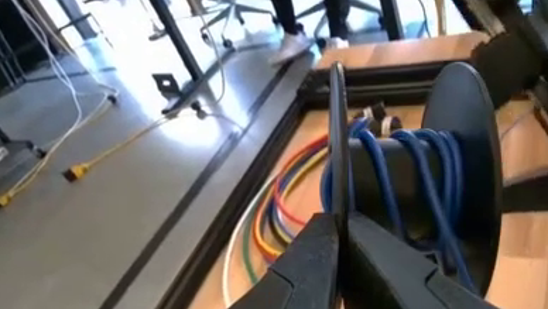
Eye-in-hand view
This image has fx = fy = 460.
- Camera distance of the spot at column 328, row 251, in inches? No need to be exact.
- I'd say 3 in.
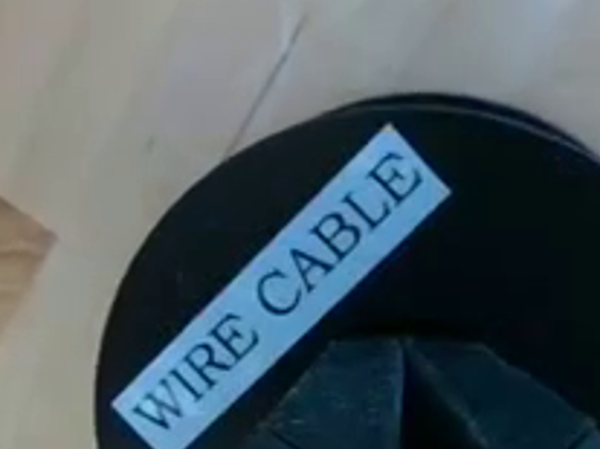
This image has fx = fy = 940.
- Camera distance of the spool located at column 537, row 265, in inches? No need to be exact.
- I'd say 4 in.
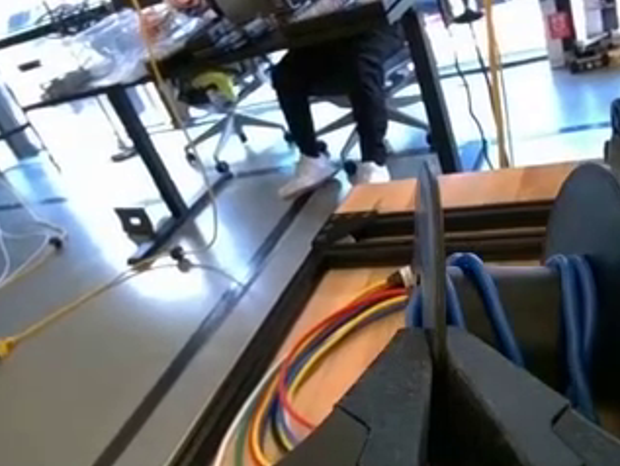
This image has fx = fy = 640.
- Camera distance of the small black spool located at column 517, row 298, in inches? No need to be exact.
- I'd say 5 in.
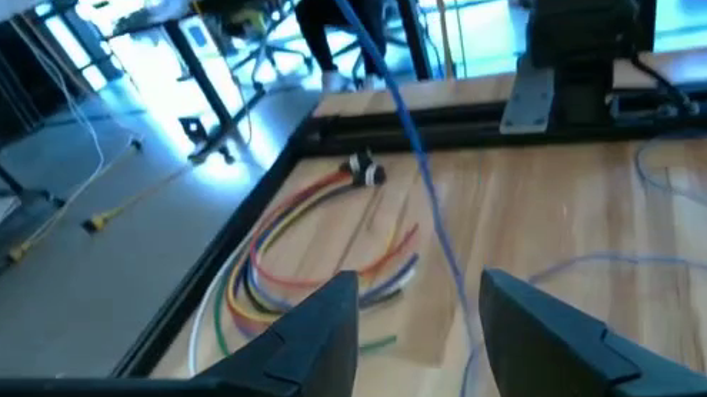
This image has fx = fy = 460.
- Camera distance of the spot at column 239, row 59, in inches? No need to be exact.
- I'd say 141 in.
